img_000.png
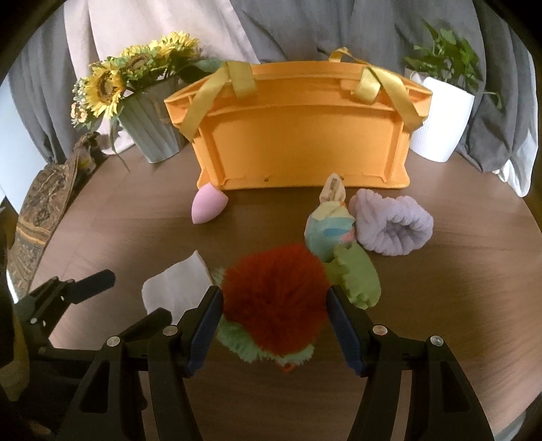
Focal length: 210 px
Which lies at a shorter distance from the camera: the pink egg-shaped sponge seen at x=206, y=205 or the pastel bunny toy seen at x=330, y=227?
the pastel bunny toy
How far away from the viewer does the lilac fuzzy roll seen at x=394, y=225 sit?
Depth: 16.4 centimetres.
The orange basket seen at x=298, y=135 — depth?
Roughly 20.5 centimetres from the viewpoint.
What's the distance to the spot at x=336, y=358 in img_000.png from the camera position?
13.7 centimetres, roughly.
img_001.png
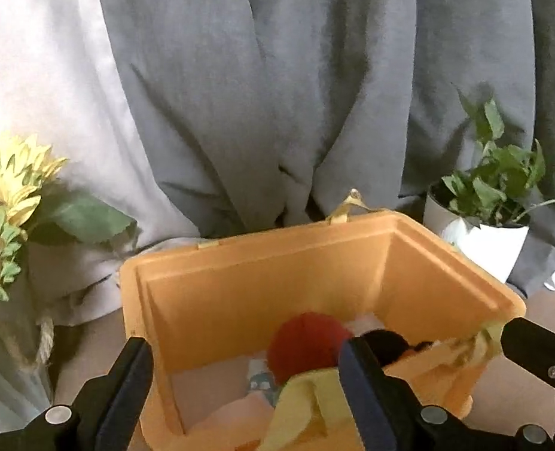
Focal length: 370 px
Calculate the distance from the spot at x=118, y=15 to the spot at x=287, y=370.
Approximately 38.9 centimetres.
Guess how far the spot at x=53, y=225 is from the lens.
That's 29.2 centimetres.
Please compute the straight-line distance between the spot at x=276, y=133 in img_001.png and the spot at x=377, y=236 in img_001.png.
The distance is about 15.7 centimetres.
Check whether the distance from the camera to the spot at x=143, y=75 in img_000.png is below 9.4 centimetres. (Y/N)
N
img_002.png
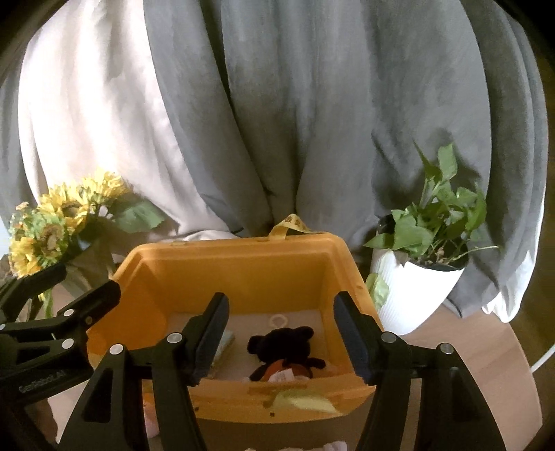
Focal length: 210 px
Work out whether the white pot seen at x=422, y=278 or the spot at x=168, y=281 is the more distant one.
It would be the spot at x=168, y=281.
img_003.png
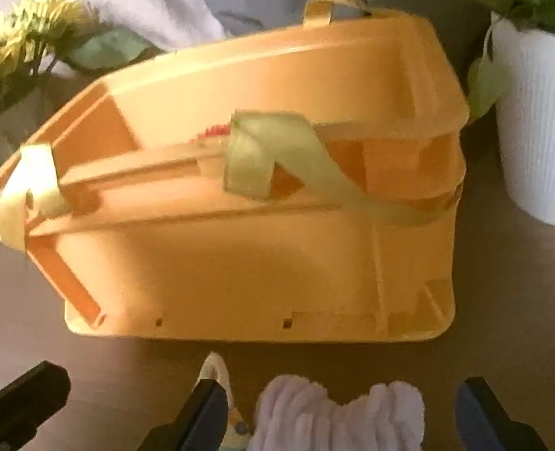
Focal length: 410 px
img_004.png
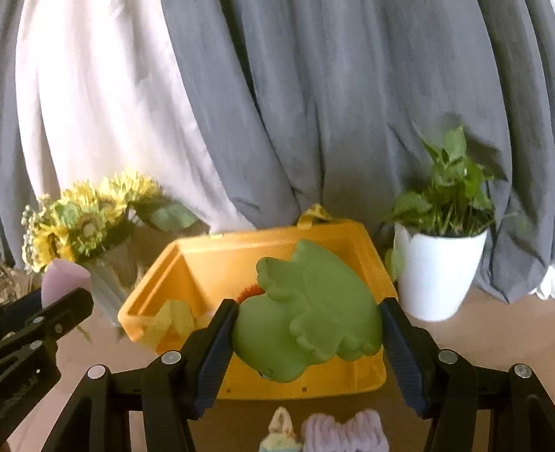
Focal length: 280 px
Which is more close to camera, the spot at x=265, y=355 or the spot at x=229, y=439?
The spot at x=265, y=355 is closer.
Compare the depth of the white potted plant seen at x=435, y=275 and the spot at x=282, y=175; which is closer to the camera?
Going with the white potted plant seen at x=435, y=275.
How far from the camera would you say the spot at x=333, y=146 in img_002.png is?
Looks like 24.1 centimetres.
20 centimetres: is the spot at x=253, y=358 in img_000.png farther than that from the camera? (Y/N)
N
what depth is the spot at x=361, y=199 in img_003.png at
Looks like 14.9 centimetres.
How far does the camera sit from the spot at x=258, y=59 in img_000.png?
Maybe 37.5 centimetres.
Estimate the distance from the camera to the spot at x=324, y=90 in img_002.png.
Around 19.9 centimetres.
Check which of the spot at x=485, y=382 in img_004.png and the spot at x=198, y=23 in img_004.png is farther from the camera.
The spot at x=198, y=23 in img_004.png, it's more distant.
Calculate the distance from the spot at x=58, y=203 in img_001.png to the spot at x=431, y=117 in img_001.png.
They're about 47.0 centimetres apart.
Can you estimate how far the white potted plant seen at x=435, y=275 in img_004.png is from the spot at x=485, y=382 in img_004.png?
roughly 29.2 centimetres
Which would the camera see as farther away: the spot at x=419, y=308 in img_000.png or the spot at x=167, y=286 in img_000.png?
I'd go with the spot at x=167, y=286 in img_000.png.
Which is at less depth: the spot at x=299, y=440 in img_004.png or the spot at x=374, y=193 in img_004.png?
Looks like the spot at x=299, y=440 in img_004.png.
